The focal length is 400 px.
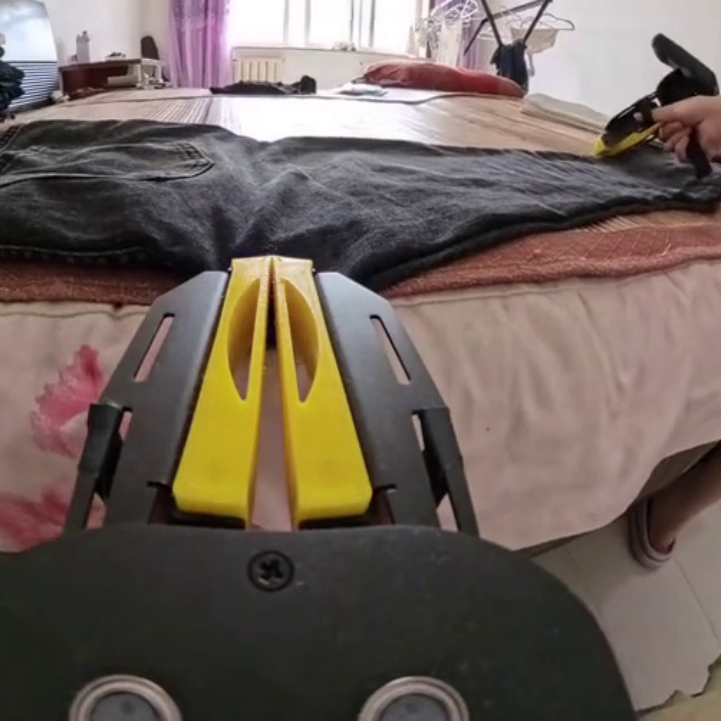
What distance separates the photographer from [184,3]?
3.95 m

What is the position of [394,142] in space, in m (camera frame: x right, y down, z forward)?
(0.075, -0.385, 0.667)

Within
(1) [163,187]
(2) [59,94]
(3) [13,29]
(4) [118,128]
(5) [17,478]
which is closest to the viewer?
(5) [17,478]

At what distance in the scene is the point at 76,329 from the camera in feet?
0.81

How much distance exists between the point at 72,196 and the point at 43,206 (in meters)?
0.03

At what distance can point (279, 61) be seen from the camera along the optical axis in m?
5.14

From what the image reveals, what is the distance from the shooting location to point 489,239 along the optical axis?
0.39m

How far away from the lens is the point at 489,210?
0.41 metres

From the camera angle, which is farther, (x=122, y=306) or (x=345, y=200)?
(x=345, y=200)

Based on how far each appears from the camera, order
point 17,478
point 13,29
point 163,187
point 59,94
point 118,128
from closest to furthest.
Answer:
point 17,478 → point 163,187 → point 118,128 → point 13,29 → point 59,94

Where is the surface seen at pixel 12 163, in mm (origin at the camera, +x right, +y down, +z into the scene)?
(-424, -226, 330)

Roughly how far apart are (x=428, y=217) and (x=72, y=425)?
37.0 centimetres

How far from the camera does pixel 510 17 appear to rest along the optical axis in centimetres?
404.4

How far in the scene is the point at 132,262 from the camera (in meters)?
0.28

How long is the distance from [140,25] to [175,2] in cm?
66.2

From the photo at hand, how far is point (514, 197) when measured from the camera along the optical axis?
462 millimetres

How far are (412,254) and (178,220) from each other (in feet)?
0.67

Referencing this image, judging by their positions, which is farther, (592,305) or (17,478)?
(592,305)

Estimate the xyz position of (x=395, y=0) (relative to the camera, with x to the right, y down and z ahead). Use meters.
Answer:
(0.942, -5.835, 5.060)

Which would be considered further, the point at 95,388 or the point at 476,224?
the point at 476,224

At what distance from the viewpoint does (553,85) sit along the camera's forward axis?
4.51 m

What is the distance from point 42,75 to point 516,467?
12.588 ft

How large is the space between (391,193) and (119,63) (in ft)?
13.20
